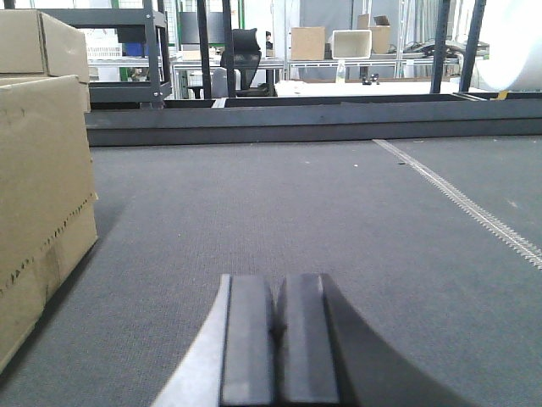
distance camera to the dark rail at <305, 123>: 96.4cm
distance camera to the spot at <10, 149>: 32.5cm
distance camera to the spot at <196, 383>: 7.3cm
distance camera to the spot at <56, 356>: 32.9cm
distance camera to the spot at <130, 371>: 31.4cm
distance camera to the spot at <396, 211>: 59.1cm
